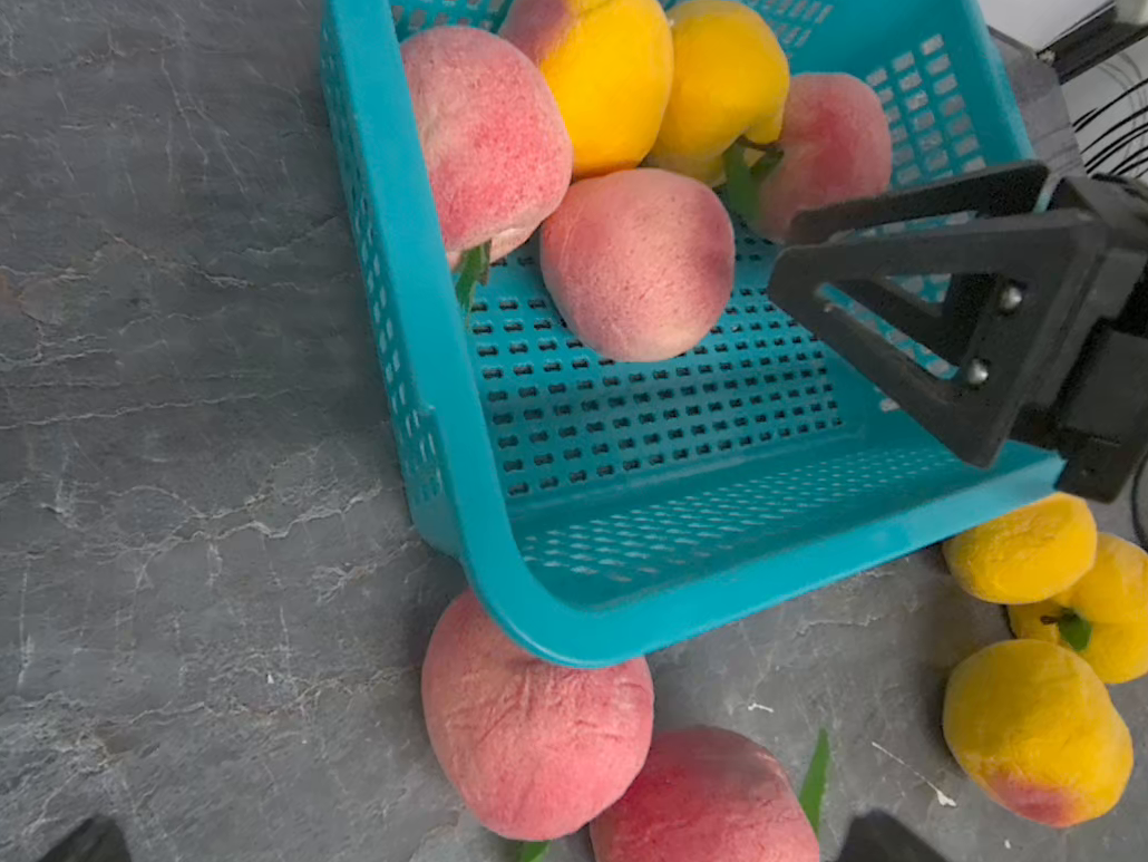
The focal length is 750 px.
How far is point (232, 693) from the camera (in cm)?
23.1
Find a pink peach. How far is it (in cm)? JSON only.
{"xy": [641, 232], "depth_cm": 27.0}
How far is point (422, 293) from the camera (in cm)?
17.4
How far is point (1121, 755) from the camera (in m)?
0.346
